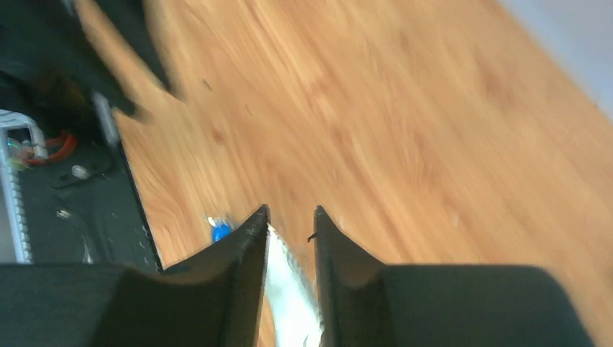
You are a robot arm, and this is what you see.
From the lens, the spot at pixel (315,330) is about 34.0cm away.
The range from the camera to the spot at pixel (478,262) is 40.6cm.
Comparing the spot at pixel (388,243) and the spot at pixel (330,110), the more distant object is the spot at pixel (330,110).
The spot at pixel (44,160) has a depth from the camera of 37.4cm.
